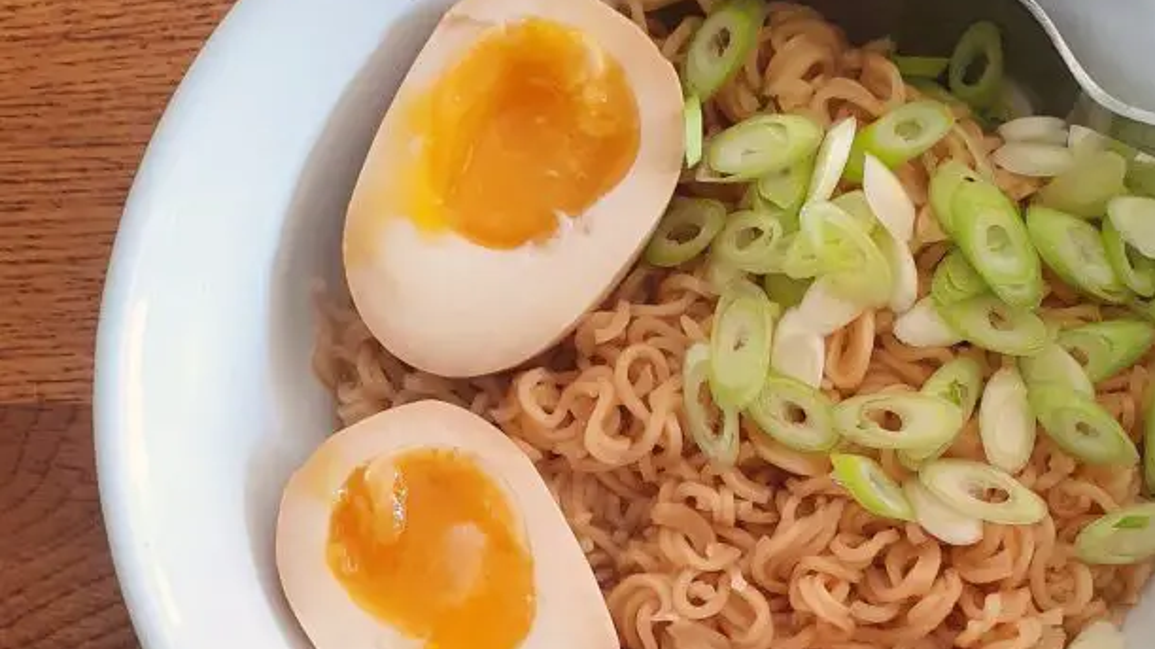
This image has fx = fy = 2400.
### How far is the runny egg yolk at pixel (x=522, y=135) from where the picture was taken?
33.6cm

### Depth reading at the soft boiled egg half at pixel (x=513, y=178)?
33.5cm

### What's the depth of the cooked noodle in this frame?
34.0cm

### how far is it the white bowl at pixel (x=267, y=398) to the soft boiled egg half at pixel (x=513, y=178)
4.6cm

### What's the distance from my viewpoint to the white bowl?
33.5cm

